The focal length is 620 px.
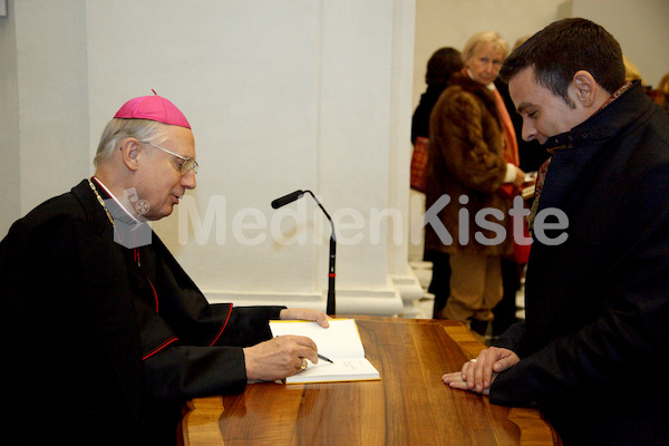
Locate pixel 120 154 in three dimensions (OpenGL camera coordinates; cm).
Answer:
(-74, 24, -217)

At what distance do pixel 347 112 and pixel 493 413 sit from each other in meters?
2.09

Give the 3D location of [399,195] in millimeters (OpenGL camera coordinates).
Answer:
(412, 172, -3936)

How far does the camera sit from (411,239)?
344 inches

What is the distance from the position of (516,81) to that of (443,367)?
3.20ft

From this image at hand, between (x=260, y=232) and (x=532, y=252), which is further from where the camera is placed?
(x=260, y=232)

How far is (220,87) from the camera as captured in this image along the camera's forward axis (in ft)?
11.1

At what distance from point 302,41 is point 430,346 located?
1.84 m

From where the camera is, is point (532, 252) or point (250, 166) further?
point (250, 166)

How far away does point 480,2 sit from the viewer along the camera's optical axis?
8242mm

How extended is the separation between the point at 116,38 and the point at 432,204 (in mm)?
2520

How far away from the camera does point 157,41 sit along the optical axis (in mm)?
3363

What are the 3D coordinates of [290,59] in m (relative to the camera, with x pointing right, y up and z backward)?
(-0.24, 0.88, -3.37)

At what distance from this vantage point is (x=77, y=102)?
11.5ft

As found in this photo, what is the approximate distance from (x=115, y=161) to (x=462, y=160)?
2781 mm

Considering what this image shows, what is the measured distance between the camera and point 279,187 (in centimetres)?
347

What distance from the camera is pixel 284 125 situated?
3.42m

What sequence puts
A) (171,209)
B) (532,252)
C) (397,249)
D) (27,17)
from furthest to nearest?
(397,249) → (27,17) → (171,209) → (532,252)

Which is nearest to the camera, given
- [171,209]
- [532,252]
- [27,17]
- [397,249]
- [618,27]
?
[532,252]

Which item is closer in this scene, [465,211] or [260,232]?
[260,232]

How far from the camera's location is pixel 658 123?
1716 mm

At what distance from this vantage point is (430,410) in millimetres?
1781

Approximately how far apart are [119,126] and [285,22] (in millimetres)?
1444
